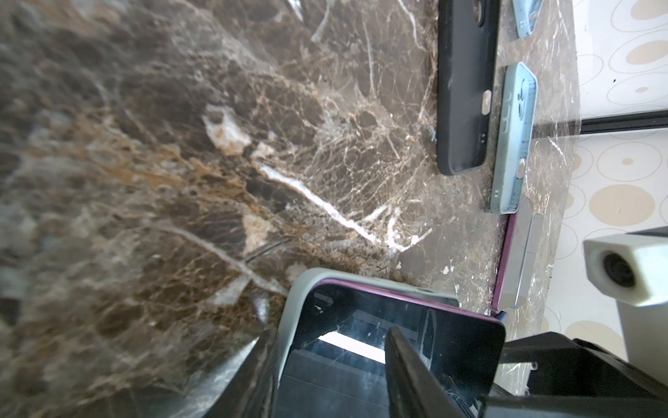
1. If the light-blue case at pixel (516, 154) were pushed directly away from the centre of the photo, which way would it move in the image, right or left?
Right.
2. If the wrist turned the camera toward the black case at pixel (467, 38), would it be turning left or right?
Right.
